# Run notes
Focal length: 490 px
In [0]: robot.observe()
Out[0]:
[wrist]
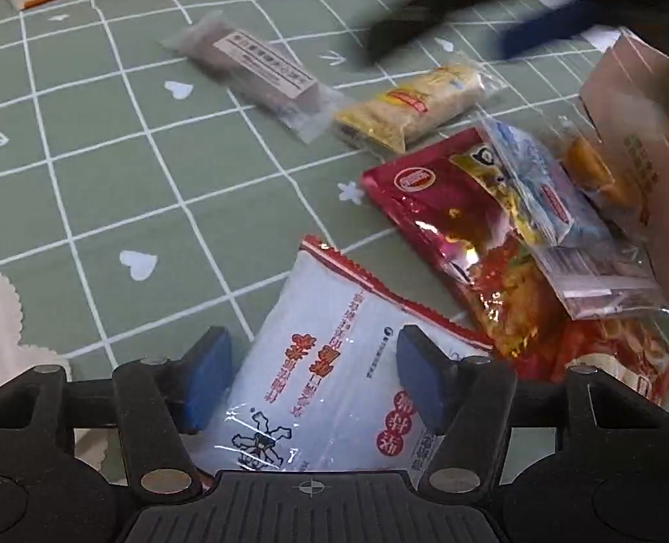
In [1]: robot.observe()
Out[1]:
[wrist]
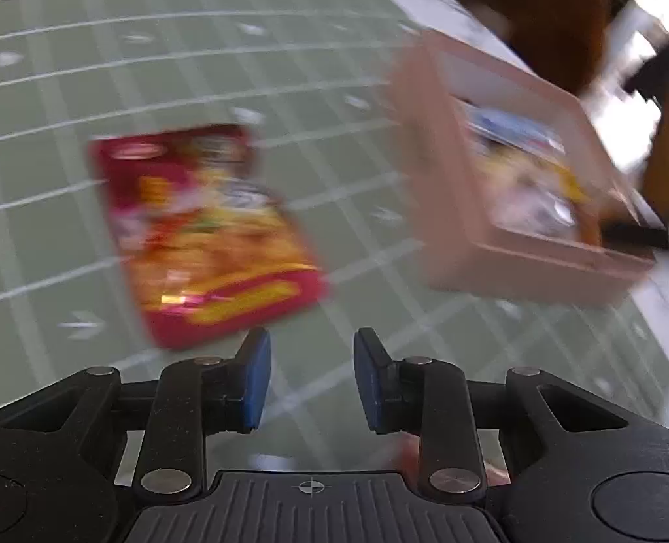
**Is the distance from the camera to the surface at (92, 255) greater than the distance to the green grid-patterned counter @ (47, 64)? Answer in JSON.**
{"estimate": false}

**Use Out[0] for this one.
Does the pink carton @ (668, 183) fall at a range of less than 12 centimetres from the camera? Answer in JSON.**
{"estimate": false}

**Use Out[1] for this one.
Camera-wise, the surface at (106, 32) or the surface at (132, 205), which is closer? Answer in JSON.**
{"estimate": "surface at (132, 205)"}

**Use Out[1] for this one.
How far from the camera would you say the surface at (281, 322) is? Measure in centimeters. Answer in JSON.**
{"estimate_cm": 25.3}

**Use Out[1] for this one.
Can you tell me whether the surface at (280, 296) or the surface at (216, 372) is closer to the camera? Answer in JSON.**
{"estimate": "surface at (216, 372)"}

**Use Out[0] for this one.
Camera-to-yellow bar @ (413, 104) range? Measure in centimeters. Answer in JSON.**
{"estimate_cm": 24.4}

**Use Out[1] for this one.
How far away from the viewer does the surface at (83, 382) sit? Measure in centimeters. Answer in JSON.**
{"estimate_cm": 8.6}

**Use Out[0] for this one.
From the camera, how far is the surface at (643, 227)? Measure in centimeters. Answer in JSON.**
{"estimate_cm": 25.3}

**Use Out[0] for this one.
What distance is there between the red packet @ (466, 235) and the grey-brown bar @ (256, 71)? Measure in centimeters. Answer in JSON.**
{"estimate_cm": 14.8}

